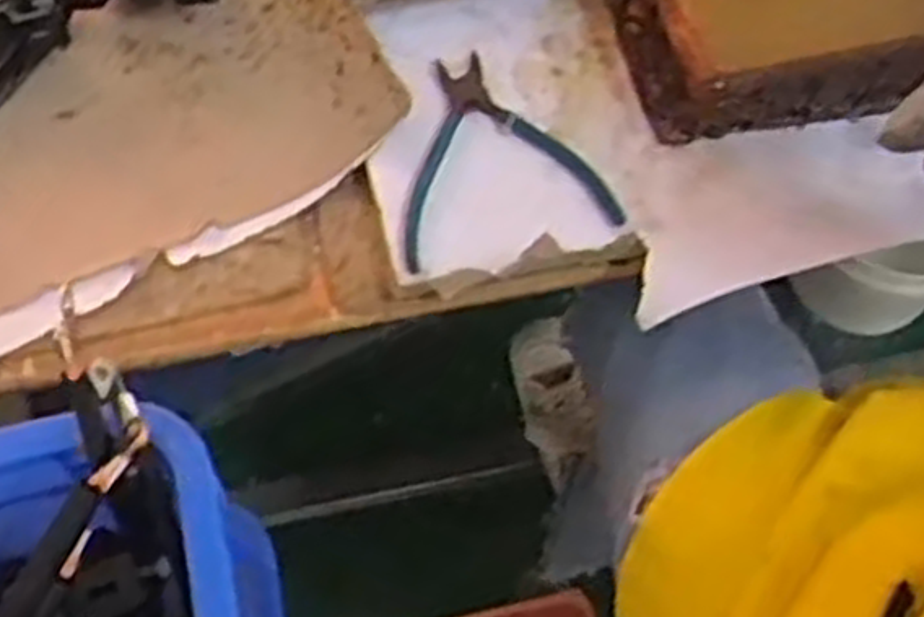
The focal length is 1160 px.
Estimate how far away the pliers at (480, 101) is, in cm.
69.0
